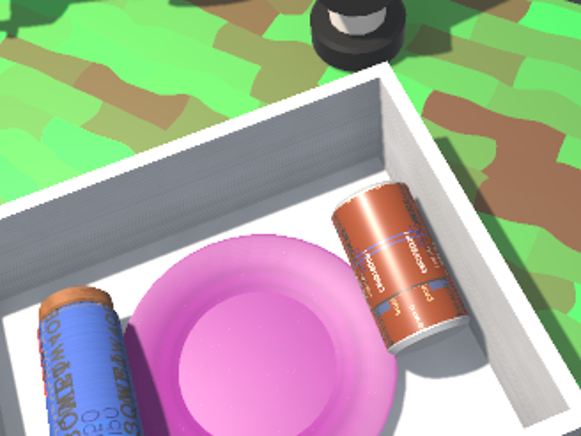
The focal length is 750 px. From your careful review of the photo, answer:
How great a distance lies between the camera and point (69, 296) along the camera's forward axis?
578 millimetres

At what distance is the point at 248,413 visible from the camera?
1.928 ft

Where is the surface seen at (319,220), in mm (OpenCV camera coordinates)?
(26, 2, 664)

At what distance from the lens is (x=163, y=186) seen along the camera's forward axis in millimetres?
602

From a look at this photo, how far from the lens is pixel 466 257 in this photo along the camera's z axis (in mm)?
545

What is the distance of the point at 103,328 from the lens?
56.6cm

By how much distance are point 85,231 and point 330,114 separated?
0.221 meters

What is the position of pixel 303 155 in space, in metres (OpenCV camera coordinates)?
(0.011, -0.054, 0.640)

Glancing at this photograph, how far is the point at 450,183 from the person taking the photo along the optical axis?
537 mm

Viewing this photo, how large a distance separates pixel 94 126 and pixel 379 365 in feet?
1.203

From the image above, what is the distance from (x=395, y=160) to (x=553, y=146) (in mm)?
156

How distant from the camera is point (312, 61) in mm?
751

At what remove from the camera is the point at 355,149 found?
66.4 cm
